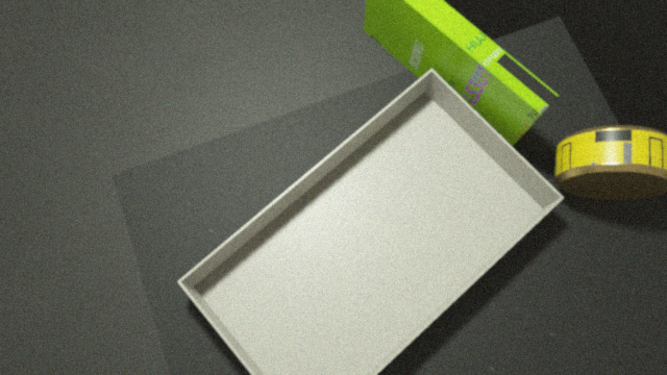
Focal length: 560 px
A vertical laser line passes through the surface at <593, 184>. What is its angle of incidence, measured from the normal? 90 deg
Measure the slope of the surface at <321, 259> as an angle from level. 0 deg
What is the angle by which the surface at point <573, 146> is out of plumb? 25 deg
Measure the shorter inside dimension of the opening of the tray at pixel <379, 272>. 14.3 centimeters
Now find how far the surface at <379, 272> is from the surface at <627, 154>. 20.3 centimeters
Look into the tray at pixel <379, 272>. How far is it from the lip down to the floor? 4.0 centimeters
